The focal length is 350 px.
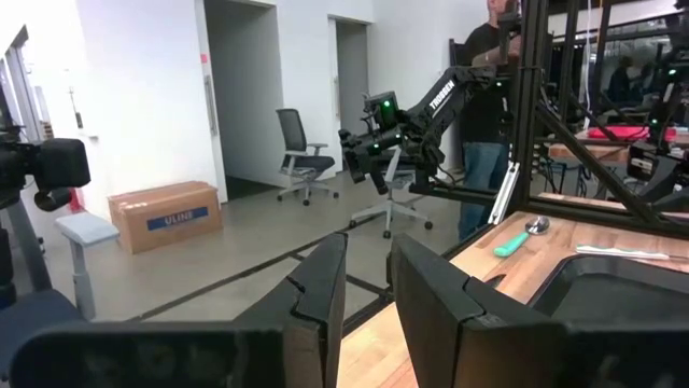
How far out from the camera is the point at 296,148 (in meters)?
3.777

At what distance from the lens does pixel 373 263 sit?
244.5 cm

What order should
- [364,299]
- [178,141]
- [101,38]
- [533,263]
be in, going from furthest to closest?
[178,141] → [101,38] → [364,299] → [533,263]

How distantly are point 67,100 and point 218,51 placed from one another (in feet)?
5.699

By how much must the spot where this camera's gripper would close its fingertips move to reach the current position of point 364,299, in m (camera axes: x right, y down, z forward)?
(0.105, 0.597, 1.925)

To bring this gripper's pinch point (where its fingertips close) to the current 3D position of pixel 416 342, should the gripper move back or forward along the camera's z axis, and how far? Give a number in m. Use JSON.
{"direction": "back", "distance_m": 0.025}

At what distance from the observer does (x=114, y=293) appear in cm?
215.4

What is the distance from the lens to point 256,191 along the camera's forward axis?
4.422 metres

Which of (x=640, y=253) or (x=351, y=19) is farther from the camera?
(x=351, y=19)

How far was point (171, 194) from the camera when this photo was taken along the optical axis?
3020 mm

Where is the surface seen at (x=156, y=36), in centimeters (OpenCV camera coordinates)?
(-166.2, -138.5, 307.4)

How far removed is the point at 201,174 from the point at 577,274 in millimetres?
3527

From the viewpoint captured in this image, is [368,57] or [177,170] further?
[368,57]

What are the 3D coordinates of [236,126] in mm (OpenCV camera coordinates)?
(-1344, -821, 4355)

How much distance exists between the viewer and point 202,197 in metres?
3.127

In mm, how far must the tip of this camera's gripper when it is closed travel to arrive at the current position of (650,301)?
498

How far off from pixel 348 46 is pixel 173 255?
3246mm

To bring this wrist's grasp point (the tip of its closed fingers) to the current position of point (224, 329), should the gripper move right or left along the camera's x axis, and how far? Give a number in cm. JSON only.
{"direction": "left", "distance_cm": 2.2}

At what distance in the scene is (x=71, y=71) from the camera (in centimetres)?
284.6

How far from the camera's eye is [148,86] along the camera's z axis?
307.8cm

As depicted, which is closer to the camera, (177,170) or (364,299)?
(364,299)

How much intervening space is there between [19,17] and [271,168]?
2572 mm

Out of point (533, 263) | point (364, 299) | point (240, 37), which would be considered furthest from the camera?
point (240, 37)

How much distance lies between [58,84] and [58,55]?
0.249m

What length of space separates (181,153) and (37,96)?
4.577 feet

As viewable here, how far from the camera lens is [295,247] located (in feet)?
8.989

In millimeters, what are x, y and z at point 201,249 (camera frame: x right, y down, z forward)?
(-1130, 449, 2770)
